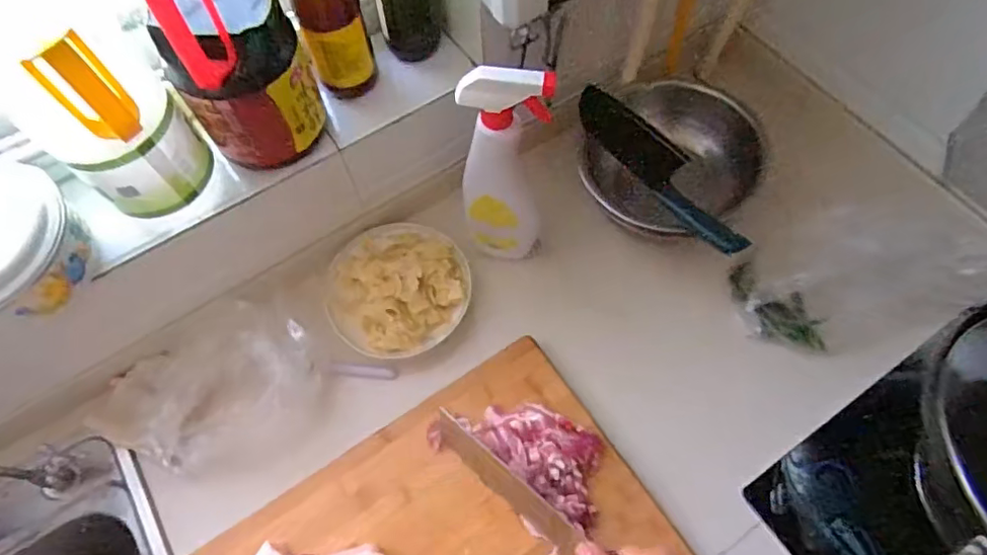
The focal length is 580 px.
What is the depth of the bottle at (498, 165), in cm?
65.6
